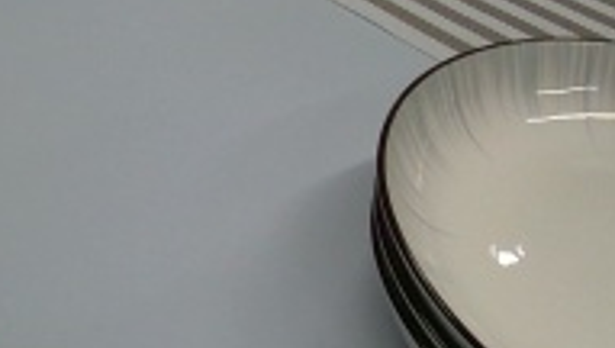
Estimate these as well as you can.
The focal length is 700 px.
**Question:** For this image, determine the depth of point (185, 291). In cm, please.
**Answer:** 22.3 centimeters

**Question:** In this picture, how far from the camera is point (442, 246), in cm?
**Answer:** 22.9 centimeters

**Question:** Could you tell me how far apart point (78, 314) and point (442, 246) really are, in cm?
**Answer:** 11.7 centimeters

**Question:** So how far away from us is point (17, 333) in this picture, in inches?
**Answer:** 7.9 inches

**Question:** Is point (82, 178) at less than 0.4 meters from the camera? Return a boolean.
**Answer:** true

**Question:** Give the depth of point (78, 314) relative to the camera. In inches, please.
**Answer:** 8.2 inches

